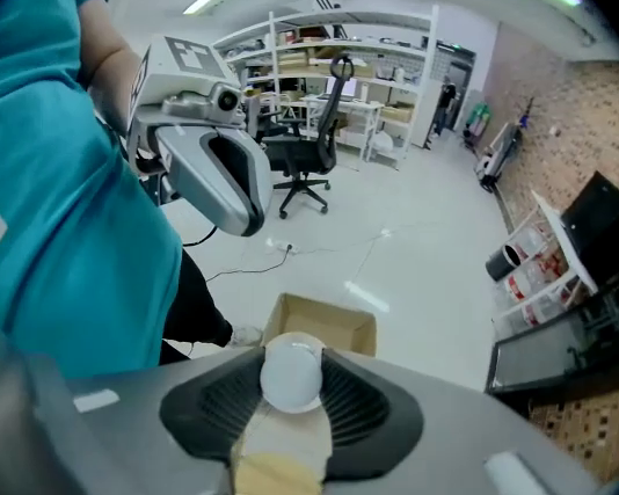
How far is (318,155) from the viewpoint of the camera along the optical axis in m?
1.289

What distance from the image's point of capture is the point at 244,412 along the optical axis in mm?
75

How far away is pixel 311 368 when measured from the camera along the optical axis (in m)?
0.090

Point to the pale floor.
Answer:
[390, 260]

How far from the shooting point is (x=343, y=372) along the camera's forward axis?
0.257ft

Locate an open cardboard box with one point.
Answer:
(330,318)

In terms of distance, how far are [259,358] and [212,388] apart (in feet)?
0.142

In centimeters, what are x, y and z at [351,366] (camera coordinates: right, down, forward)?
(2.3, 6.2, 7.9)

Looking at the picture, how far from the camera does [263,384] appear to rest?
87mm

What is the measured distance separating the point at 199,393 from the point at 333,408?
78 mm

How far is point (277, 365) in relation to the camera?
0.294ft

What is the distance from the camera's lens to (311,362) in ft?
0.298

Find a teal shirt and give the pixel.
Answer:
[66, 202]

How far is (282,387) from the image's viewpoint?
0.282 ft

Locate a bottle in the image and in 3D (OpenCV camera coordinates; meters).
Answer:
(291, 379), at (-0.010, 0.078, 0.087)

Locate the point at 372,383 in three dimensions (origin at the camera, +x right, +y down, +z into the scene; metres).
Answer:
(0.028, 0.058, 0.061)
